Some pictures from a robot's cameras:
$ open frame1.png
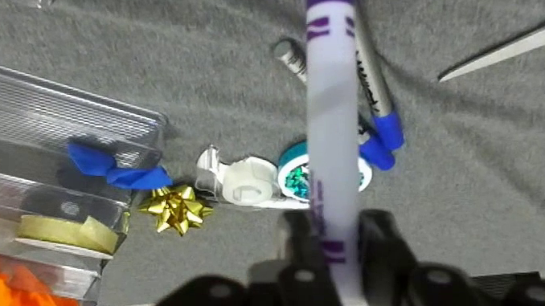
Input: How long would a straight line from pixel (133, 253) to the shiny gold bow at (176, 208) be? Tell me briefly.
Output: They're about 16.2 centimeters apart.
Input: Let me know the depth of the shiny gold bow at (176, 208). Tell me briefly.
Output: 53.5 centimeters from the camera.
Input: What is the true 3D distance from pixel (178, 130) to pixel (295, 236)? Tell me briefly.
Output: Roughly 33.4 centimeters.
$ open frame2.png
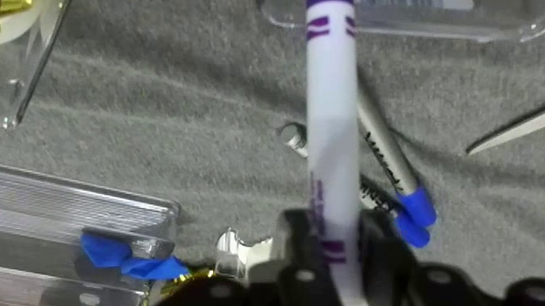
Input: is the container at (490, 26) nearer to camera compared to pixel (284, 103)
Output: yes
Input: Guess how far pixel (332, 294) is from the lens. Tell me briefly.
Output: That's 11.8 centimeters.
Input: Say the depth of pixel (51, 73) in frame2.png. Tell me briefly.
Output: Around 33.1 centimeters.
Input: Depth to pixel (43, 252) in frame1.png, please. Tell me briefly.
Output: It's 49.0 centimeters away.
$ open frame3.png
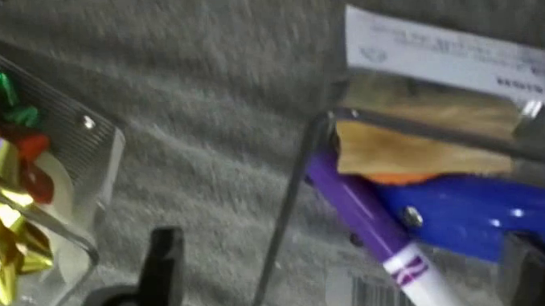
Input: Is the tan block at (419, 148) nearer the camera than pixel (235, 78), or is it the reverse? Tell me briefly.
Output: Going with the tan block at (419, 148).
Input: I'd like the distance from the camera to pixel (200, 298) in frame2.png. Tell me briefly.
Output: About 11.4 centimeters from the camera.
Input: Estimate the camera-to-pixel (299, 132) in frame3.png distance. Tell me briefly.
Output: About 26.6 centimeters.
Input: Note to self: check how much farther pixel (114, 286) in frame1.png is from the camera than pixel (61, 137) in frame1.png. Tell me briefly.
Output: Pixel (114, 286) in frame1.png is 29.2 centimeters farther back.
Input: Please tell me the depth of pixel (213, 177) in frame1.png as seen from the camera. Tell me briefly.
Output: Somewhere near 52.1 centimeters.
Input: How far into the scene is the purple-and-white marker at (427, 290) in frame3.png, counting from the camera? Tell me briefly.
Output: It's roughly 20.2 centimeters from the lens.
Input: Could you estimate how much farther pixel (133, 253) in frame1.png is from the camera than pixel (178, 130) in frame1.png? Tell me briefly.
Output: Approximately 19.0 centimeters.
